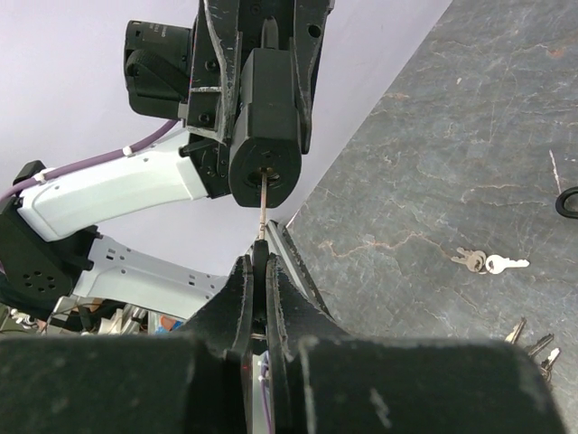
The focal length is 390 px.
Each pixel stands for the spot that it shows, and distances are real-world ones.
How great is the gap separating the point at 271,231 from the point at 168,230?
216 mm

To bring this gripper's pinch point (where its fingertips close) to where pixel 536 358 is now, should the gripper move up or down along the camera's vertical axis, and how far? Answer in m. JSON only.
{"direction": "down", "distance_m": 0.107}

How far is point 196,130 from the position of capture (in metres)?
0.214

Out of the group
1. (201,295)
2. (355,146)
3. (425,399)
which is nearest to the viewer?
(425,399)

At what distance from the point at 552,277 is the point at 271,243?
0.523m

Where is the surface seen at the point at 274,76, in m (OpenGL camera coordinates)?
(-0.006, 0.056, -0.155)

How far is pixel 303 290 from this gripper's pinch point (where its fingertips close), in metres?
0.522

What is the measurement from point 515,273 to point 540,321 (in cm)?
5.2

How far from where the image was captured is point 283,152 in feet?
0.492

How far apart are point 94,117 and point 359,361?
73.4cm

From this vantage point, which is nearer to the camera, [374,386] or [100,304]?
[374,386]

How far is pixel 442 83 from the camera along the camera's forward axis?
0.604m

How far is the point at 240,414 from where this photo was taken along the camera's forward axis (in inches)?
2.32

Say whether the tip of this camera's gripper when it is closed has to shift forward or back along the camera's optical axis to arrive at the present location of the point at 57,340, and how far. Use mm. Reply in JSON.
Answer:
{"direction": "back", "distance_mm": 116}

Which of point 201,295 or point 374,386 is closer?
point 374,386

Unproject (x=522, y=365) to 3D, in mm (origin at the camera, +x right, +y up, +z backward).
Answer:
(20, -12, -34)

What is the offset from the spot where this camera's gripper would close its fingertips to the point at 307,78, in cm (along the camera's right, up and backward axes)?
(1.9, 8.3, -3.6)

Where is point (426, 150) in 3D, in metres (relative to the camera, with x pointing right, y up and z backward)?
(0.196, 0.095, -0.572)

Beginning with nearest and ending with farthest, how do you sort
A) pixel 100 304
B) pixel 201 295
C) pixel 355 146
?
pixel 201 295
pixel 355 146
pixel 100 304

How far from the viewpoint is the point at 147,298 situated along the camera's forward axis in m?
0.465

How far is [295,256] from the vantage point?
73.2cm

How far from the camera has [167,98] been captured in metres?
0.307

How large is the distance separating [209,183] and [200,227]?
0.478 meters

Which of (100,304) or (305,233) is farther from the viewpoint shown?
(100,304)

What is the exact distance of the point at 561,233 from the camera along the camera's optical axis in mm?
383

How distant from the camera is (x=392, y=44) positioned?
0.752m

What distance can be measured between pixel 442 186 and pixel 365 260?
0.147m
